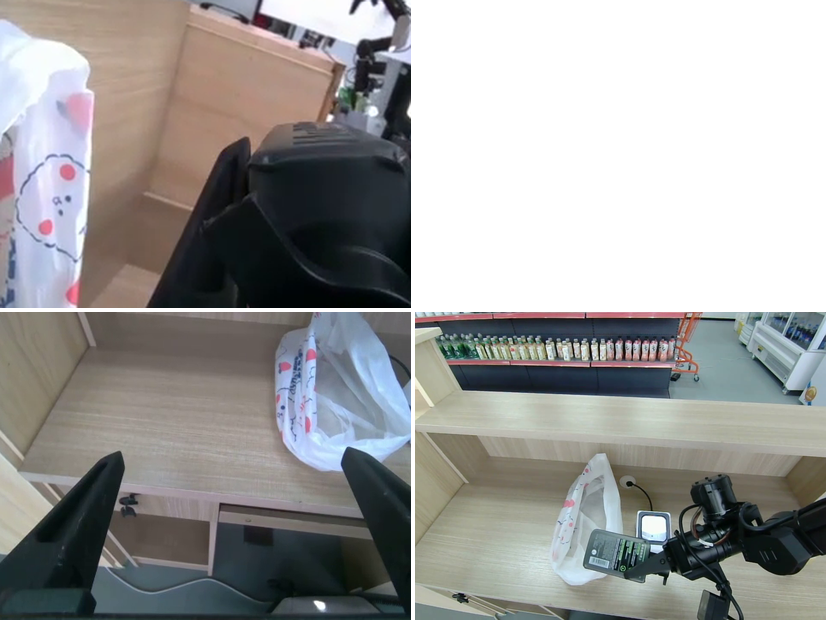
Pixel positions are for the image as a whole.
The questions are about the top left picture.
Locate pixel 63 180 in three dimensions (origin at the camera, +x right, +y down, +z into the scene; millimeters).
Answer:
(-100, 19, 338)

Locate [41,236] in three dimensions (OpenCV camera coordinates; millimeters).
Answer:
(-116, 60, 340)

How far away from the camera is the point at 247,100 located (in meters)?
0.76

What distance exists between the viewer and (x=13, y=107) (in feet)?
0.71

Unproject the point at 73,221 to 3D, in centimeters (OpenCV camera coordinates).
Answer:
(-9.5, 5.0, 34.3)

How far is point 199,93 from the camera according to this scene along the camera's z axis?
77.1 centimetres

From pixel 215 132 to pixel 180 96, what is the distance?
84 millimetres

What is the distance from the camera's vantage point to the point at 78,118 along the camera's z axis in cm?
33.0

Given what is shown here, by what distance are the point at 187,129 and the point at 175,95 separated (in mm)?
61

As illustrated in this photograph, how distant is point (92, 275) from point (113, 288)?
0.09 meters

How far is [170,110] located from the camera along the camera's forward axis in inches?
31.01

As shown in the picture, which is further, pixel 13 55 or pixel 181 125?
pixel 181 125

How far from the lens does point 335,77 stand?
728mm

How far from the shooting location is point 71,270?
35.1 cm

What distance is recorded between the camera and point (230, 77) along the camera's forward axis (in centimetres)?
75.5

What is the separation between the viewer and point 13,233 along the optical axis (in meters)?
0.34

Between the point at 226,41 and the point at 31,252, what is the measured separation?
1.663ft

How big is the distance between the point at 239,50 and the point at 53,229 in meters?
0.49

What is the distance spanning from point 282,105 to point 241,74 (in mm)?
86

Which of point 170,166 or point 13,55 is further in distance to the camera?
point 170,166
